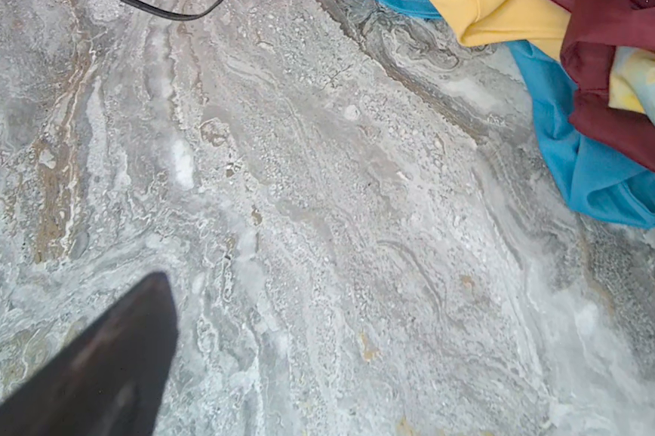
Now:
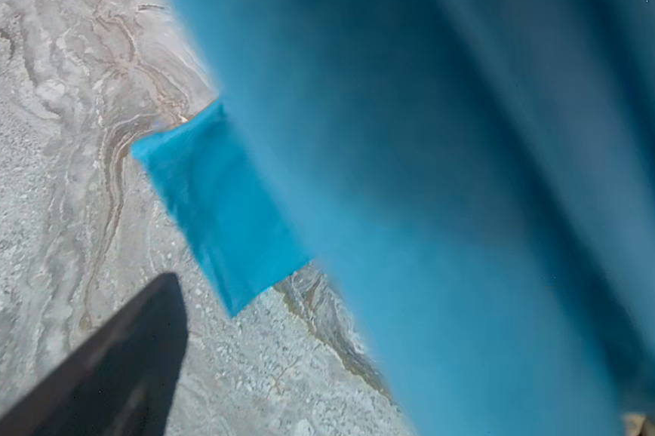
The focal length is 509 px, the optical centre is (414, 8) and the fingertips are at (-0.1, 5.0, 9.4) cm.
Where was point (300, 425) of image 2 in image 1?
[349, 108]
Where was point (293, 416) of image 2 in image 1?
[343, 102]
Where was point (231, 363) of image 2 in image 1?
[295, 64]
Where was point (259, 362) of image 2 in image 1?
[318, 66]
